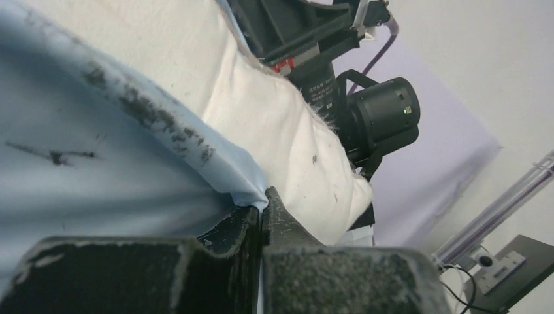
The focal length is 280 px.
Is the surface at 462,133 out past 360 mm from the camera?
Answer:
yes
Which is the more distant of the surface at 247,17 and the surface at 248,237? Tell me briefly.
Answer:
Probably the surface at 247,17.
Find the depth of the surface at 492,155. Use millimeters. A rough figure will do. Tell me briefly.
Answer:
744 mm or so.
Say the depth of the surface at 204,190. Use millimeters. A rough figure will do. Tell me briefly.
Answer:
That's 132 mm.
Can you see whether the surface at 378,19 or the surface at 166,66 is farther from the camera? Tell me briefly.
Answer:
It's the surface at 378,19.
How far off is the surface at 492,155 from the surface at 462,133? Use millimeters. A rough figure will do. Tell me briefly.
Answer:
Straight line: 119 mm.
